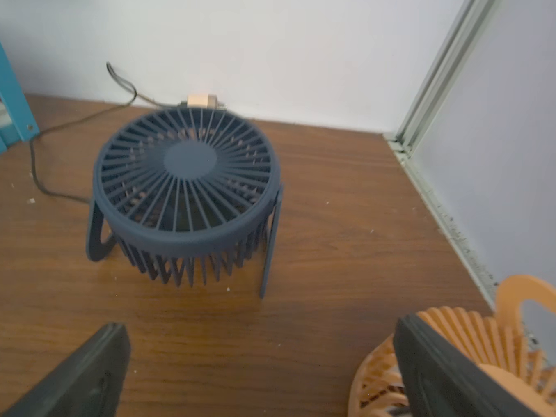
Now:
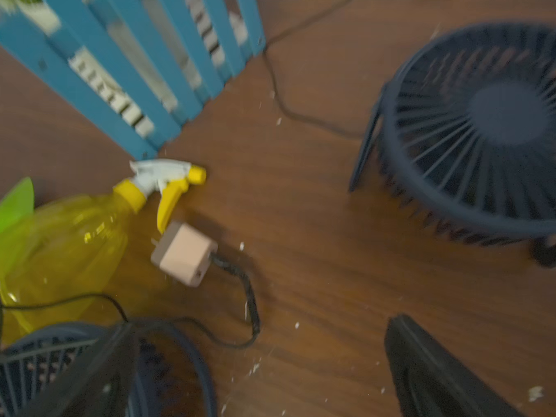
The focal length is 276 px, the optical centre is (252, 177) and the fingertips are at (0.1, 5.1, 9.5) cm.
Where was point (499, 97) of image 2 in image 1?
[187, 153]
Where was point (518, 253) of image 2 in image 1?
[247, 294]
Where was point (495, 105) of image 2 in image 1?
[182, 157]
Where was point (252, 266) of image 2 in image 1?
out of view
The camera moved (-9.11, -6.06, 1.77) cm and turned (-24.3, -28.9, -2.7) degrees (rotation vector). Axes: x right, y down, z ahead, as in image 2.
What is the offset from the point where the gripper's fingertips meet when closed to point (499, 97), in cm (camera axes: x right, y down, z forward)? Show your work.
Match in image 1: (187, 153)
Lens distortion: small
Corrected for the turn = (187, 153) rotated by (24.3, 28.9, 2.7) degrees = (337, 18)
Disparity in x = 337 − 499 = -162 px
Pixels from centre = 337 − 252 = 85 px
Depth = (focal length × move right − pixels from centre × move ahead) / disparity = (276 × (-9.11) − 85 × 1.77) / (-162) = (-2514.36 − 150.45) / (-162) = -2664.81 / (-162) = 16.4 cm
Right of the camera ≈ 14.7 cm
Down from the camera ≈ -4.4 cm
From the fingertips = (right, down, depth) − fingertips = (14.7, -4.4, 16.4) − (0.1, 5.1, 9.5) = (14.6, -9.5, 6.9) cm
Would closing now pinch that exact spot? no
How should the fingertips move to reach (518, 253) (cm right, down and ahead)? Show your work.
Match in image 1: (247, 294)
Lens distortion: small
Corrected for the turn = (247, 294) rotated by (24.3, 28.9, 2.7) degrees = (391, 177)
Disparity in x = 391 − 518 = -127 px
Pixels from centre = 391 − 252 = 139 px
Depth = (focal length × move right − pixels from centre × move ahead) / disparity = (276 × (-9.11) − 139 × 1.77) / (-127) = (-2514.36 − 246.03) / (-127) = -2760.39 / (-127) = 21.7 cm
Right of the camera ≈ 20.9 cm
Down from the camera ≈ 5.6 cm
From the fingertips = (right, down, depth) − fingertips = (20.9, 5.6, 21.7) − (0.1, 5.1, 9.5) = (20.8, 0.5, 12.2) cm
Would closing now pinch that exact spot? no
